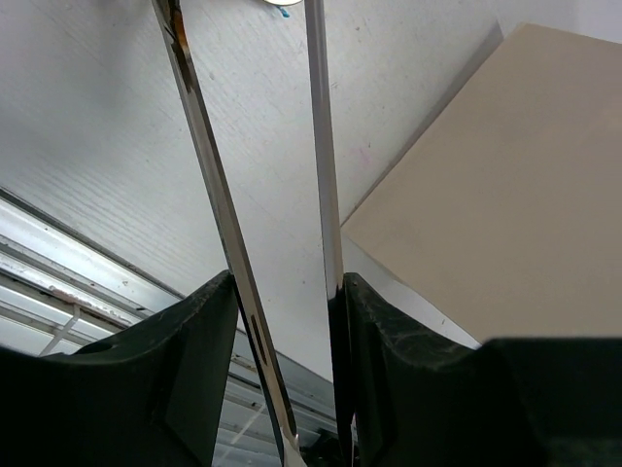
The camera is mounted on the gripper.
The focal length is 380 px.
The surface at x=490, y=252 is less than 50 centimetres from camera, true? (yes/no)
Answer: yes
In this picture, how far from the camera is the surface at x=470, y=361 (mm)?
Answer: 40 millimetres.
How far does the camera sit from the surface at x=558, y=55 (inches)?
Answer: It's 12.2 inches away.
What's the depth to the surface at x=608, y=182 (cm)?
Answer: Approximately 25.1 centimetres.
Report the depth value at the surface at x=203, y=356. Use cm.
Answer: 10.0 centimetres, roughly.
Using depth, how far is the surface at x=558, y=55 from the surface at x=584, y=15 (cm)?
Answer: Just about 20.3 centimetres.
